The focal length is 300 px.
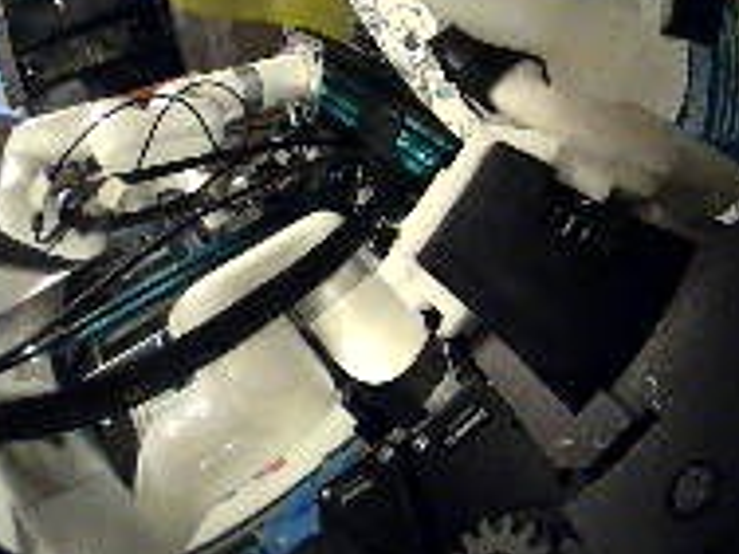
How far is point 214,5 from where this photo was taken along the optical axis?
58.8 cm

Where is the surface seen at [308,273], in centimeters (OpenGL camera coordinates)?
(-4.8, 0.2, -23.5)

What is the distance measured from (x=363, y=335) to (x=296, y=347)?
2.26 inches

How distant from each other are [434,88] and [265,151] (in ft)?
0.925

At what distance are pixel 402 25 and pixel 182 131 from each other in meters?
0.348

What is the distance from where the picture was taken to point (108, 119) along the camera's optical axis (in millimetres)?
266

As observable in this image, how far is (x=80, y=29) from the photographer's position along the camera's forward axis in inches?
55.80

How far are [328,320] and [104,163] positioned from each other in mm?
360

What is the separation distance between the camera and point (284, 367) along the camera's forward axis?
9.05 inches

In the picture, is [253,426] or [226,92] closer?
[253,426]

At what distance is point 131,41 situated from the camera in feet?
6.322

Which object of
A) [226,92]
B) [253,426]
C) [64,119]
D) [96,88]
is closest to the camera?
[253,426]

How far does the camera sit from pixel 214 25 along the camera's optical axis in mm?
1618

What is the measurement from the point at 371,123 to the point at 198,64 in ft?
9.336

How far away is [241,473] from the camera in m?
0.201

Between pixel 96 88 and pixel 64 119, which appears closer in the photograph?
pixel 64 119

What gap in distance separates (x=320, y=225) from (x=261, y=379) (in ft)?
0.458

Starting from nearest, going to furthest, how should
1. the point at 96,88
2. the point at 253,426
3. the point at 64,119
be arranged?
the point at 253,426 → the point at 64,119 → the point at 96,88

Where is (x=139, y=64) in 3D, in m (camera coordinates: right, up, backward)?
(-2.546, 2.304, -2.163)

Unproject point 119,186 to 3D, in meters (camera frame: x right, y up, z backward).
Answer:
(-0.276, 0.090, -0.251)

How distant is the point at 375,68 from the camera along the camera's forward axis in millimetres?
423

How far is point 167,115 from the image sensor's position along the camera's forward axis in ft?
1.068

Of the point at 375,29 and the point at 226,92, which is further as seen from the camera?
the point at 226,92
